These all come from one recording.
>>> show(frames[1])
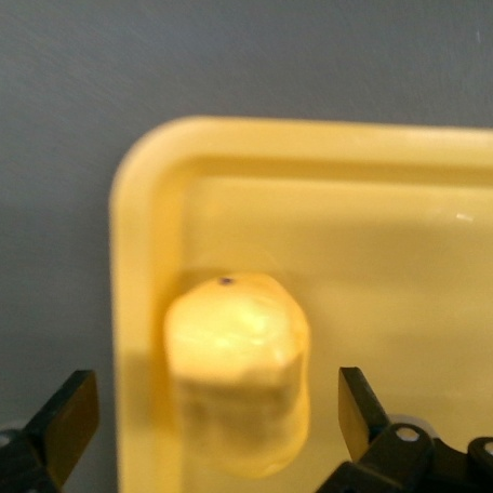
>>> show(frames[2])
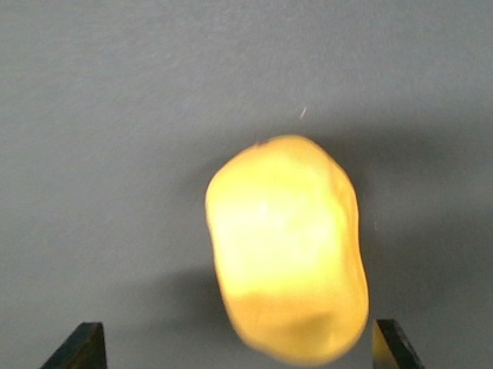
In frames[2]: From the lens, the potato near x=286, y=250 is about sixteen centimetres away.
